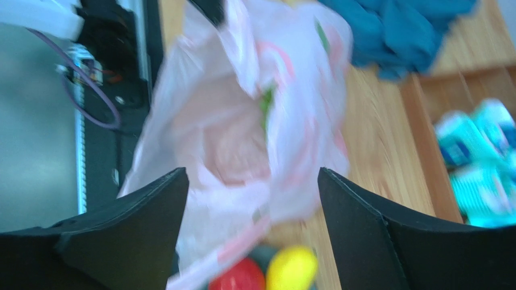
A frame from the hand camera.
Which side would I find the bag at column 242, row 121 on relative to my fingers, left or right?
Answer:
left
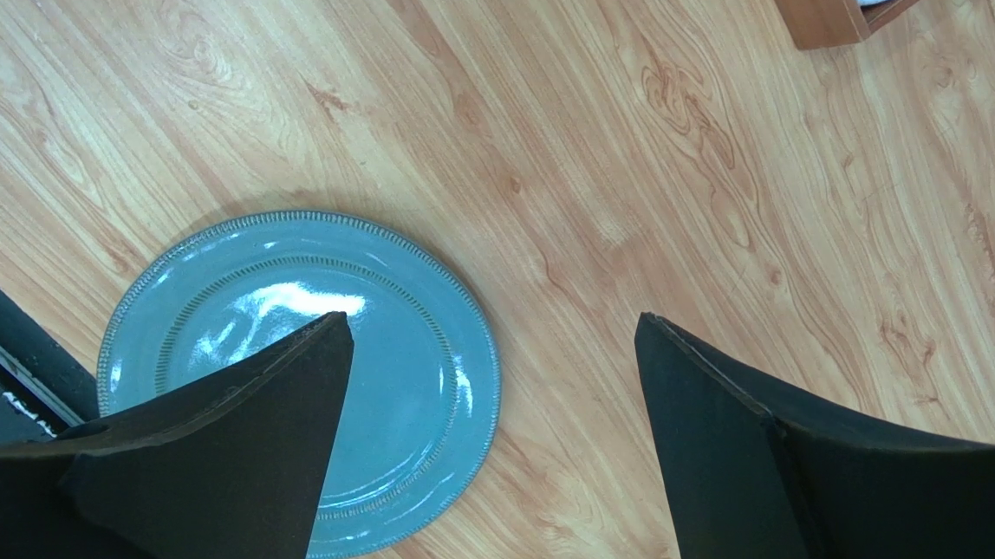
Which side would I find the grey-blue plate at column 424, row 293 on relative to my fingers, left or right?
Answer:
left
